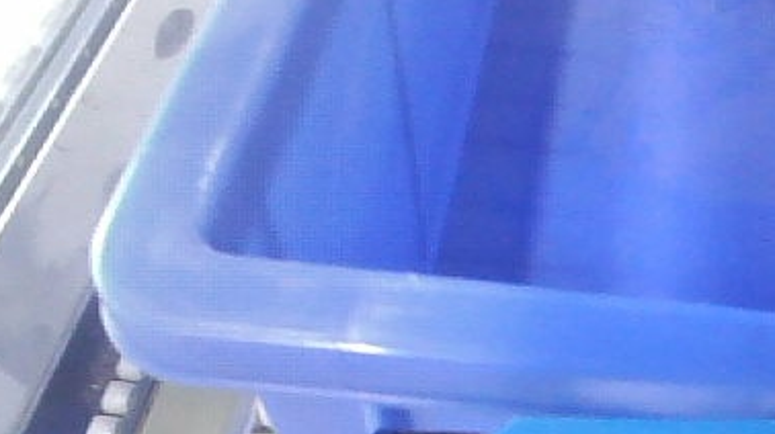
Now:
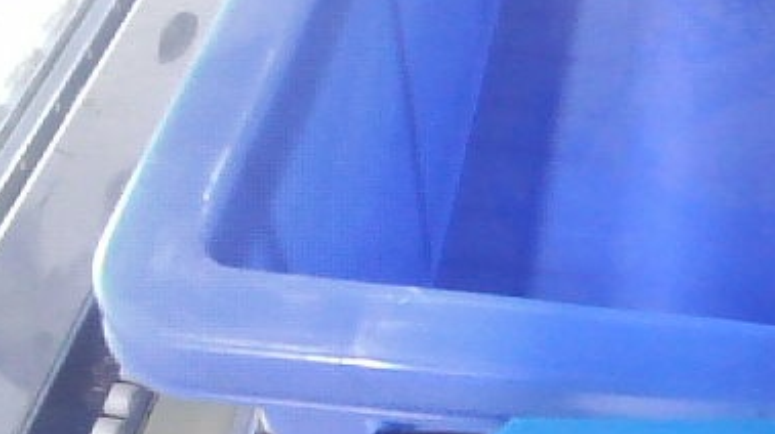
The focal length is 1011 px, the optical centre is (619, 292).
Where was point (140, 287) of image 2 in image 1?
[138, 274]
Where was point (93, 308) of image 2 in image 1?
[92, 299]
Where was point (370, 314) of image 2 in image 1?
[368, 300]
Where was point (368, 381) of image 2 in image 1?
[366, 368]
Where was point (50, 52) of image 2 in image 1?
[47, 48]
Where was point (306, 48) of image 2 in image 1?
[303, 39]
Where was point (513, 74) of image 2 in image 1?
[509, 70]
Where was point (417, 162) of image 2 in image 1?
[413, 156]
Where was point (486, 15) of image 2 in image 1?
[482, 11]
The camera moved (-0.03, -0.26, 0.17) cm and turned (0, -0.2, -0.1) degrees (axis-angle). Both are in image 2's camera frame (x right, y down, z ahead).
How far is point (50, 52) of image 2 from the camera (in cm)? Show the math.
Match in image 1: (47, 48)
Lens distortion: small
With the camera's turn undone = (47, 48) rotated by (0, 0.2, 0.1) degrees = (52, 47)
Shift in y = 47 - 52 = -5 px, too small to triangulate
Depth by eye ~ 47.8 cm
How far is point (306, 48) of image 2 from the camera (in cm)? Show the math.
Match in image 1: (303, 39)
Lens distortion: small
With the camera's turn undone = (303, 39) rotated by (0, 0.2, 0.1) degrees = (307, 39)
Shift in y = 39 - 48 = -9 px, too small to triangulate
Depth by eye ~ 22.1 cm
